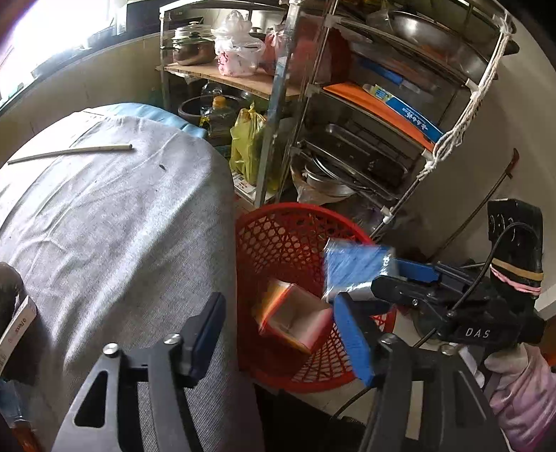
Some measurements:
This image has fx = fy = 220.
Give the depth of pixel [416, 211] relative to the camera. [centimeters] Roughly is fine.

81cm

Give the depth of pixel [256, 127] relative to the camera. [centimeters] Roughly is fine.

64cm

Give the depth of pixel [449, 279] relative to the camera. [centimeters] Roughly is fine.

17cm

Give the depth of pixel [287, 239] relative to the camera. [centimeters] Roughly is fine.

34cm

